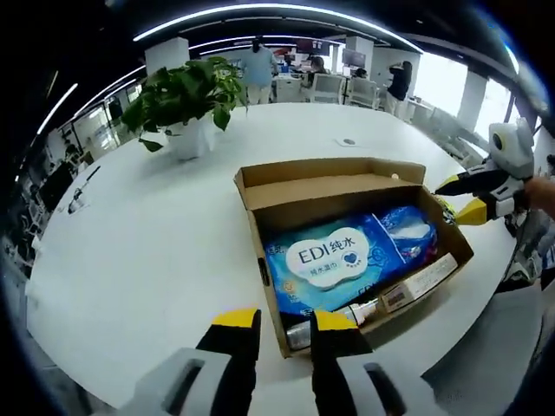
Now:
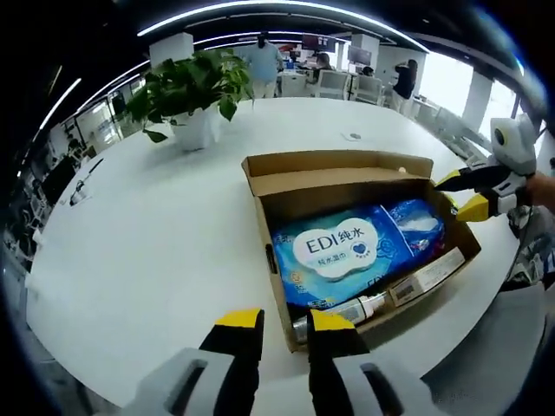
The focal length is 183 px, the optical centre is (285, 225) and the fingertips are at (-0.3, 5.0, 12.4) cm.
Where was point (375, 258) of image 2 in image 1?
[366, 267]
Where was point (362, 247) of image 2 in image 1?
[353, 257]
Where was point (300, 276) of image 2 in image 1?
[292, 286]
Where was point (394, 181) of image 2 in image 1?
[385, 189]
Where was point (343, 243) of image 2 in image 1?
[335, 252]
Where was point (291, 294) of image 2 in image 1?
[284, 303]
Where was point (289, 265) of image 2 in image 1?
[282, 275]
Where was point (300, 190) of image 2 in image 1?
[291, 202]
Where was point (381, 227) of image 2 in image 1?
[372, 236]
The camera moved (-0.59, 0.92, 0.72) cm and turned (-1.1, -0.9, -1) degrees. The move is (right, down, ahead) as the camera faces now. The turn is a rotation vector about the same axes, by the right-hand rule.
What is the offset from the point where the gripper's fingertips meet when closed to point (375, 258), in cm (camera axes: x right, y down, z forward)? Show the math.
In image 1: (366, 267)
Lens distortion: small
Corrected for the turn = (366, 267) rotated by (1.1, 0.9, 1) degrees = (368, 265)
Disparity in x = 368 - 375 = -7 px, too small to triangulate
Depth ~ 19.8 cm
Right of the camera ~ 10.8 cm
Down from the camera ~ 3.9 cm
From the fingertips = (right, down, depth) - fingertips = (10.8, 3.9, 19.8) - (-0.3, 5.0, 12.4) = (11.1, -1.1, 7.4) cm
Between the fingers? no
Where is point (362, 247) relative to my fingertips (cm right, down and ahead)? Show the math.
In image 1: (353, 257)
Lens distortion: small
Corrected for the turn = (353, 257) rotated by (1.1, 0.9, 1) degrees = (356, 255)
Disparity in y = 255 - 247 = 8 px, too small to triangulate
Depth ~ 20.4 cm
Right of the camera ~ 9.1 cm
Down from the camera ~ 2.6 cm
From the fingertips = (right, down, depth) - fingertips = (9.1, 2.6, 20.4) - (-0.3, 5.0, 12.4) = (9.4, -2.4, 8.0) cm
Between the fingers? no
